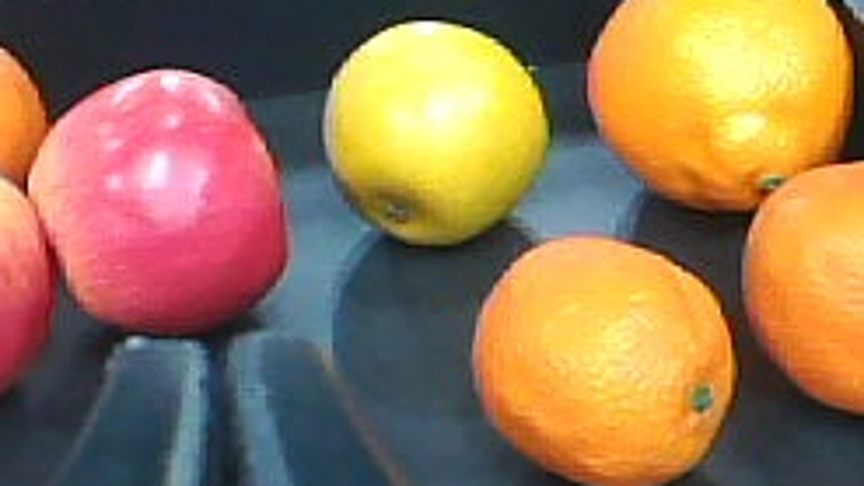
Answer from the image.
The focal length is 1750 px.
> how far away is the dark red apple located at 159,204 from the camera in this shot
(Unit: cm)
58.7 cm
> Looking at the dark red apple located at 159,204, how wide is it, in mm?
79 mm
